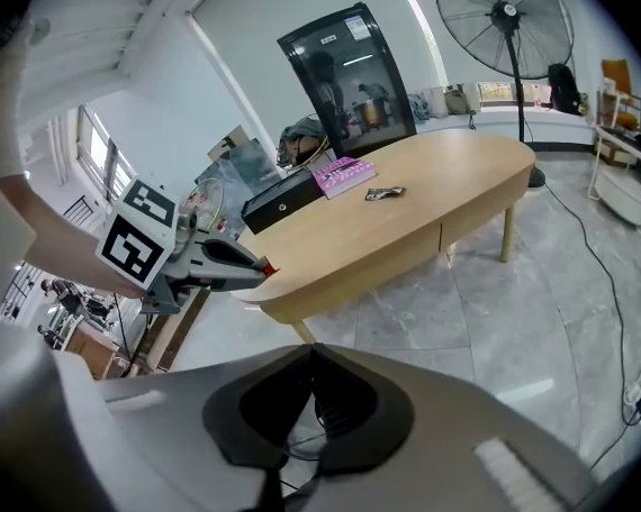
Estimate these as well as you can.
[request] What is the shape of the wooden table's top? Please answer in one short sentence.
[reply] The tabletop is elongated with rounded ends.
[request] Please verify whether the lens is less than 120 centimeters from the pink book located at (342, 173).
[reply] Yes
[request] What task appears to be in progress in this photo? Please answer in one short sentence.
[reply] A person appears to be operating a hand-held gripper at the edge of a table.
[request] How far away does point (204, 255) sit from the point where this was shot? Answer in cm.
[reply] Estimated at 17.7 centimeters.
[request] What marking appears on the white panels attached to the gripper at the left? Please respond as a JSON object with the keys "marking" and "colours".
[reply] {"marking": "square fiducial marker patterns", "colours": ["black", "white"]}
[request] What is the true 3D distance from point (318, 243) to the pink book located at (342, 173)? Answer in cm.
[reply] My estimate is 27.1 centimeters.
